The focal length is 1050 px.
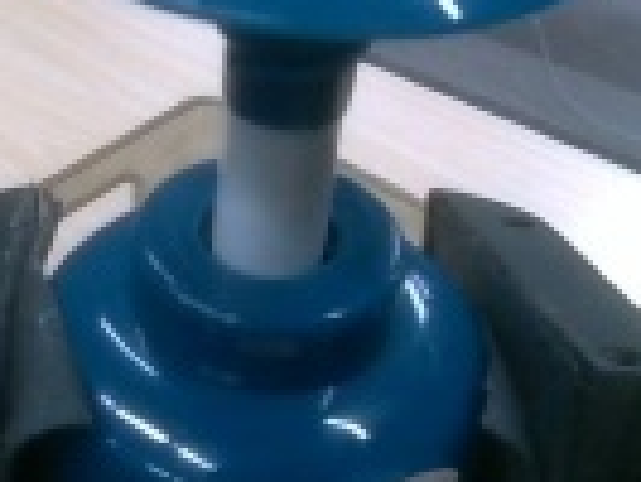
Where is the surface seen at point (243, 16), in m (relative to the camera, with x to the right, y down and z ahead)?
(-0.005, -0.013, 0.061)

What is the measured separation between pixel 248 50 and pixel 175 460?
0.099 ft

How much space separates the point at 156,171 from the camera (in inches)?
14.20

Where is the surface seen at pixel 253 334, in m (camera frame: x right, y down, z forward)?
(-0.005, 0.007, 0.076)

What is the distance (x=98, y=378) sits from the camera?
3.15 inches

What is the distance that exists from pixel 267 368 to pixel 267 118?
19mm

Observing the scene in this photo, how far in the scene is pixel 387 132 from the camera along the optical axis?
1.666 ft

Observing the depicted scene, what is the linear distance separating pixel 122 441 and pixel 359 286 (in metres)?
0.02

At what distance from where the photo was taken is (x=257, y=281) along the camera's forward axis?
78 mm

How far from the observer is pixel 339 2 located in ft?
0.20

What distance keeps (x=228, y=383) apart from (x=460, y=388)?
18mm

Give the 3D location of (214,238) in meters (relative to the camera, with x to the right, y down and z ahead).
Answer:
(-0.008, 0.000, 0.079)

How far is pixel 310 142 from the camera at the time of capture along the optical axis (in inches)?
2.87

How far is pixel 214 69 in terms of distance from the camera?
53.3 cm

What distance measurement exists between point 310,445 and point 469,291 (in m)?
0.03

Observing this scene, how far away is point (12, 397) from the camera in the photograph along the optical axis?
0.252 feet

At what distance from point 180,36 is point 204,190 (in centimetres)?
48.7

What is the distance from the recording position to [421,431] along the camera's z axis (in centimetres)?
8.1
